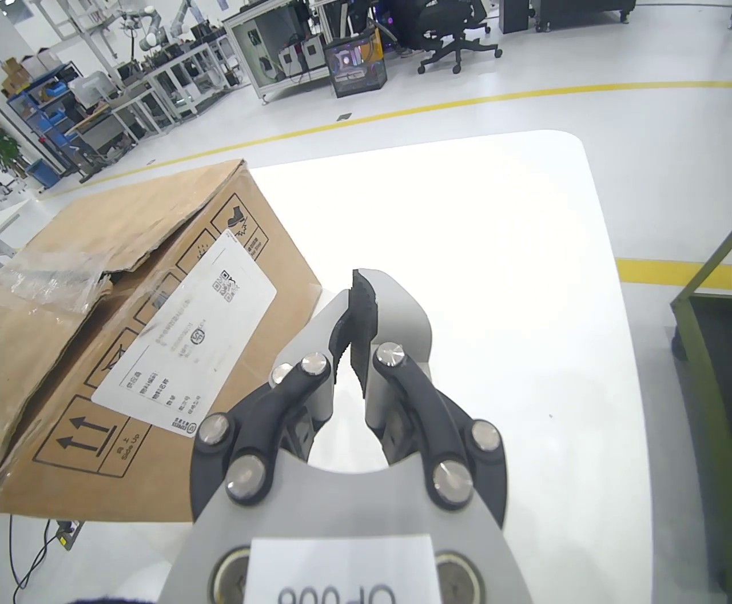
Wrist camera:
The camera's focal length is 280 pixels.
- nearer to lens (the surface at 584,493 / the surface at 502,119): surface at 584,493
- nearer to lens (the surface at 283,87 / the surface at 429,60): surface at 429,60
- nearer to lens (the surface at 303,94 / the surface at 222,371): surface at 222,371
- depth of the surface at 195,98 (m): 3.92
